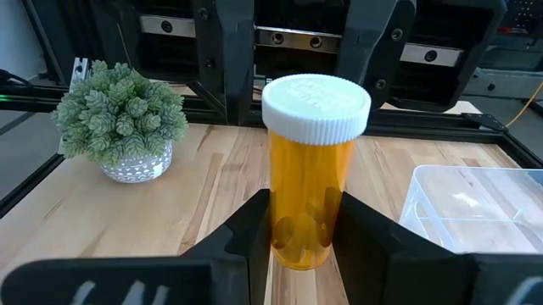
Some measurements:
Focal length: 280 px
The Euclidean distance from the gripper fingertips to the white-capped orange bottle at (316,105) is 49 mm.
